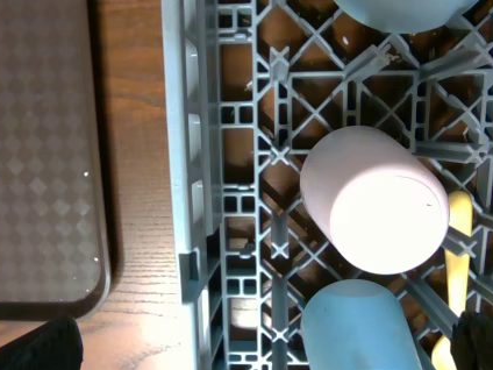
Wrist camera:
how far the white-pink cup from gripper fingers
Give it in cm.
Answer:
10.4
